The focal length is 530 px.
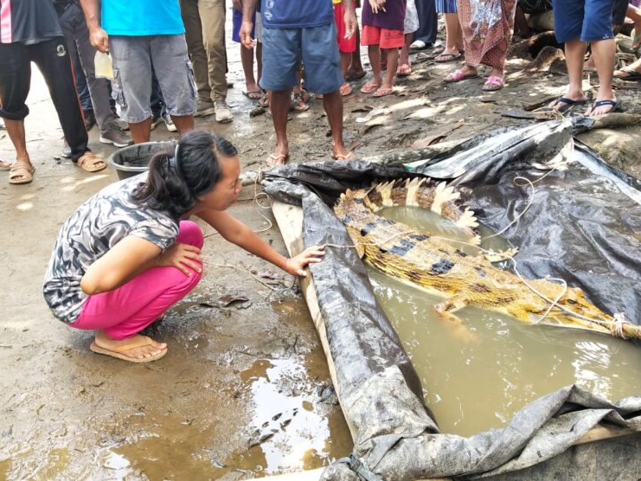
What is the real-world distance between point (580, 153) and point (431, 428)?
2.80 metres

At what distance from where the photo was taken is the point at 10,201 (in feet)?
14.2

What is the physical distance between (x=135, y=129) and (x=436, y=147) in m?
2.41

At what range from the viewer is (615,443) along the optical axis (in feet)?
5.73

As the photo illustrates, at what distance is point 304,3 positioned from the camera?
4090mm

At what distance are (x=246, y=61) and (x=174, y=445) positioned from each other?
512 centimetres

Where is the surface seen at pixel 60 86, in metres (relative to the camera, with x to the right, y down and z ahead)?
(-2.22, -1.32, 4.57)

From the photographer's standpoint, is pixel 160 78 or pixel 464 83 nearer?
pixel 160 78

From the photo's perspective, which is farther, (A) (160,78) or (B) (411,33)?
(B) (411,33)

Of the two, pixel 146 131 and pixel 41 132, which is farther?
pixel 41 132

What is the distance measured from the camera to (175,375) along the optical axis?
97.4 inches

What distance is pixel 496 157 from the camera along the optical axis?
3821 millimetres

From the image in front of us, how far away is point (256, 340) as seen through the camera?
2698mm

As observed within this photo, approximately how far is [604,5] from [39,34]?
4.48 metres

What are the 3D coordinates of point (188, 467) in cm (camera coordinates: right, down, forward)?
(-50, 86, 202)

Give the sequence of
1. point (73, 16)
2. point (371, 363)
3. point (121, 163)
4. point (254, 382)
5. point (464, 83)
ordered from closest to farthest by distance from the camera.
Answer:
point (371, 363) < point (254, 382) < point (121, 163) < point (73, 16) < point (464, 83)

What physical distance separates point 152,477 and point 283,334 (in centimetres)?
96

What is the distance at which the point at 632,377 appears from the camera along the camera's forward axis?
2.42m

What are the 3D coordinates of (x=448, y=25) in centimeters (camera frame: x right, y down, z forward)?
(178, -298, 740)

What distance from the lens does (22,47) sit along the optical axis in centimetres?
432

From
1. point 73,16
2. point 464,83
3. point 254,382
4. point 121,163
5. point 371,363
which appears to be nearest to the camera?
point 371,363

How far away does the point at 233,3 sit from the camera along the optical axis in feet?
19.5

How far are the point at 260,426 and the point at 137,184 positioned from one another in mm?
1147
